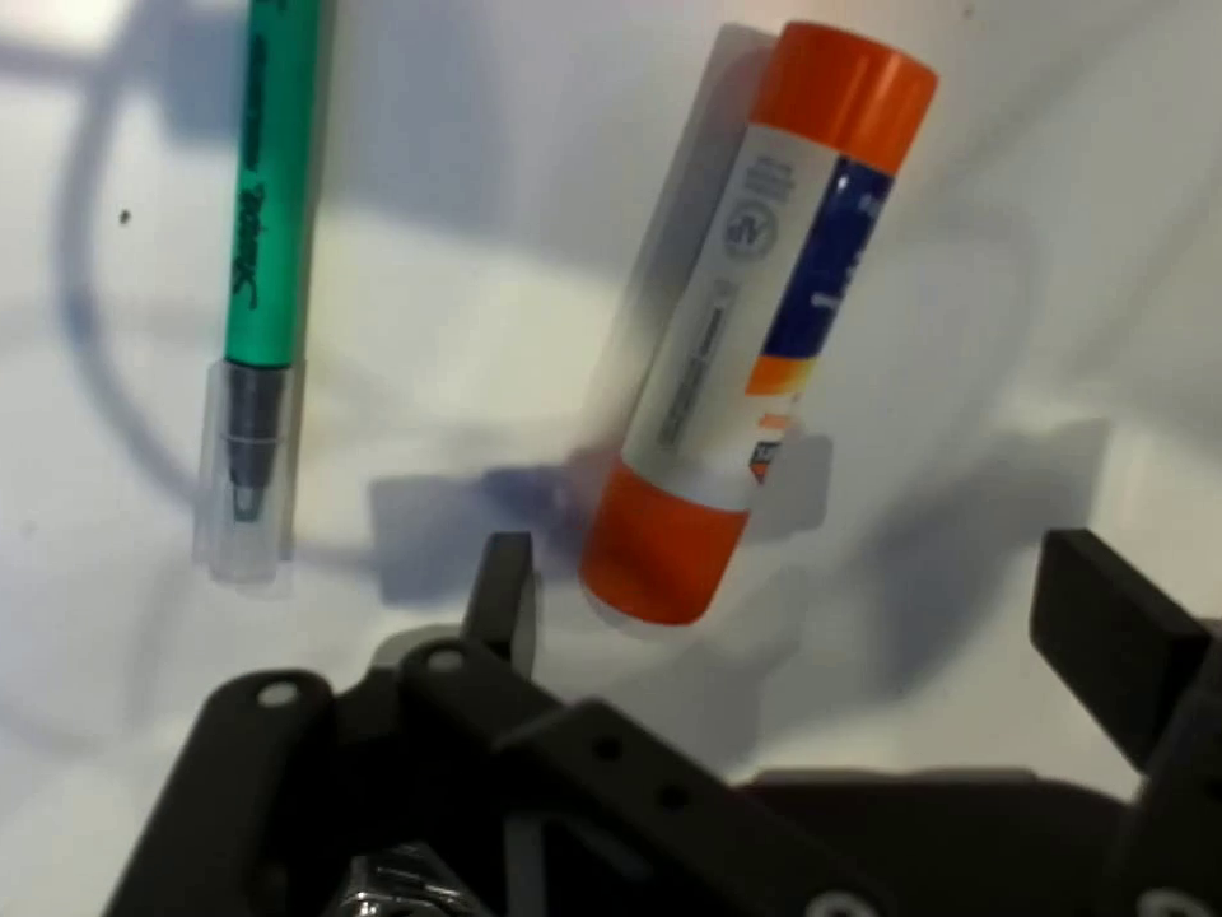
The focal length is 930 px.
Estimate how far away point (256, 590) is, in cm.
17.8
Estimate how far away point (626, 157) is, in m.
0.163
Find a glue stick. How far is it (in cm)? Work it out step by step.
Position in the image: (736, 306)
Edges: (681, 298), (819, 357)
Apparent size = sqrt((819 - 681)^2 + (357 - 298)^2) = 150 px
Real size ≈ 2.5 cm
Depth = focal length * real size / apparent size = 930 * 2.5 / 150 = 15.5 cm
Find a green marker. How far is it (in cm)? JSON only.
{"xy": [271, 205], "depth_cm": 14.3}
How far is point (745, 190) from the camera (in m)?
0.151
